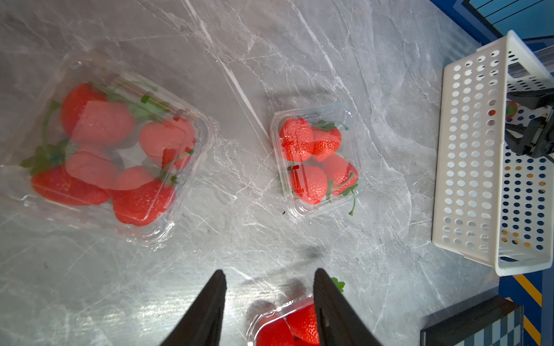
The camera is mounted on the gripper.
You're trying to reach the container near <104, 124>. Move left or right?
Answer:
Left, as far as I can tell.
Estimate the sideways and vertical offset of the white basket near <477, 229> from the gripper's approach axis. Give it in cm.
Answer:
Shift 29.9cm right and 11.1cm down.
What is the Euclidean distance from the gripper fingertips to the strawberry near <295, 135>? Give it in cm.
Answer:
12.6cm, roughly.
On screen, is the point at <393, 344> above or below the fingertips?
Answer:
The point at <393, 344> appears below the fingertips in the picture.
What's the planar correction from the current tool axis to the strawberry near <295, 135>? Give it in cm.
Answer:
It's 2.3cm right and 3.2cm up.
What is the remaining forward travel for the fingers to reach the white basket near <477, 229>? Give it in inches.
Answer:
5.9in.
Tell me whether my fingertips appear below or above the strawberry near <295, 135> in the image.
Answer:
The fingertips appear below the strawberry near <295, 135> in the image.
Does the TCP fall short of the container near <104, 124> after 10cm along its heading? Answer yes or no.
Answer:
No
